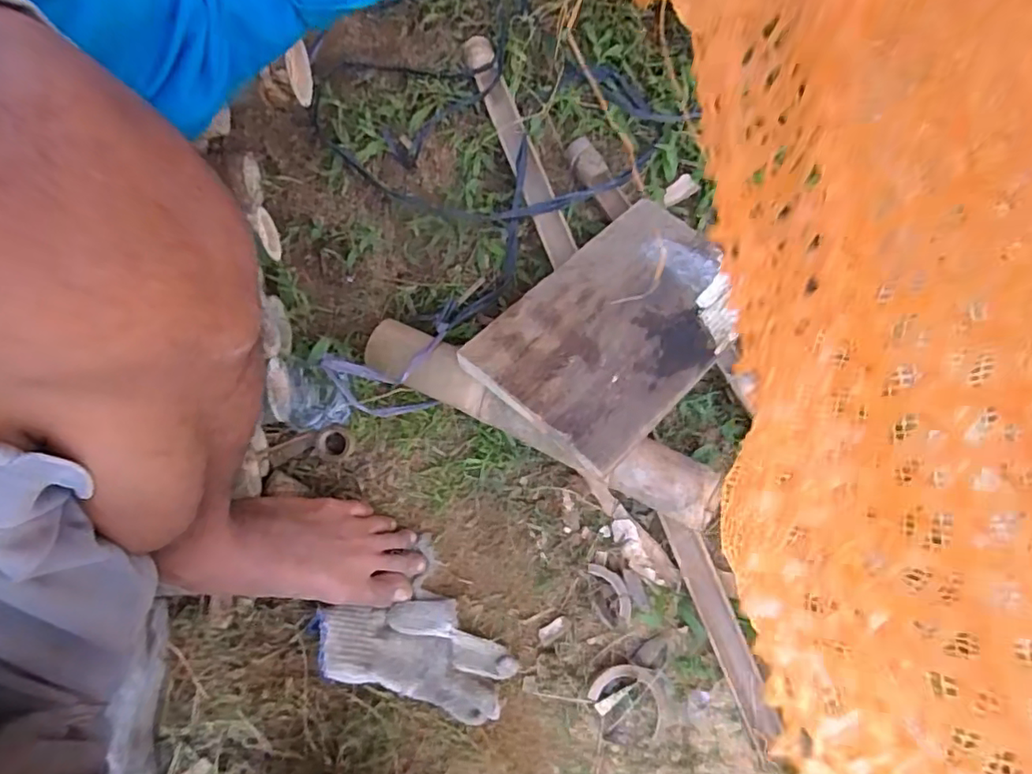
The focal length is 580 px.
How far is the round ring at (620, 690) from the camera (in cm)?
56.0
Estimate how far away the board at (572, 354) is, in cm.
57.8
